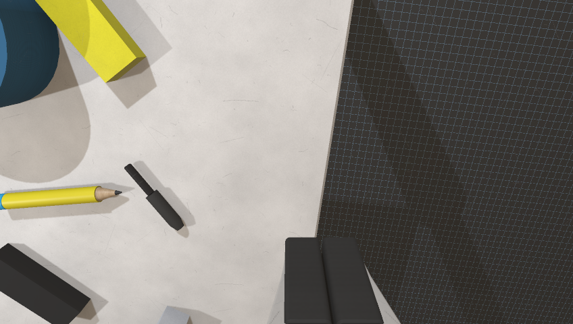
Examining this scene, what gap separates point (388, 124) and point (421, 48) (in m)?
0.22

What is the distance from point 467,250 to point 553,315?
44.3 centimetres

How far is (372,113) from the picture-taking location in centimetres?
96.7

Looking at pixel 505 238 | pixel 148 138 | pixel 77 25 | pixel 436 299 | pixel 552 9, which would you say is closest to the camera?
pixel 77 25

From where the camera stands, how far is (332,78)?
0.820ft

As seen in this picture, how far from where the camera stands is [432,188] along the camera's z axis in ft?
3.42

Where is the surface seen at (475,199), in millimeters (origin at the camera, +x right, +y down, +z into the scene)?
(590, 117, 1053)

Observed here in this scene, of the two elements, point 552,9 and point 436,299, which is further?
point 436,299

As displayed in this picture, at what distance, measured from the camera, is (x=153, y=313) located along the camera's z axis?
12.97 inches

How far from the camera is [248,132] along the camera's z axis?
0.27 m

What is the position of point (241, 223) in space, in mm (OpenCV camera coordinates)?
(-39, 54, 293)

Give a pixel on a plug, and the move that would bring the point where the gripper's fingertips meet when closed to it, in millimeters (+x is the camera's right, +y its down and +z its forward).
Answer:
(156, 200), offset (-117, 0, 166)

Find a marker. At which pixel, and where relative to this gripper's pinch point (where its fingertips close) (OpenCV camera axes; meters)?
(55,197), offset (-0.198, -0.002, 0.164)

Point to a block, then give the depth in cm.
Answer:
(95, 36), 22.7 cm

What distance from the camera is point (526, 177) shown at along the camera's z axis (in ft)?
3.36

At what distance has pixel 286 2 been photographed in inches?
9.18

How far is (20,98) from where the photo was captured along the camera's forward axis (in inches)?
9.56

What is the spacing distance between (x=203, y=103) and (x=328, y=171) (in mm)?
800

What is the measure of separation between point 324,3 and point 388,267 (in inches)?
42.35

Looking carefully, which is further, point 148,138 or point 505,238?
point 505,238
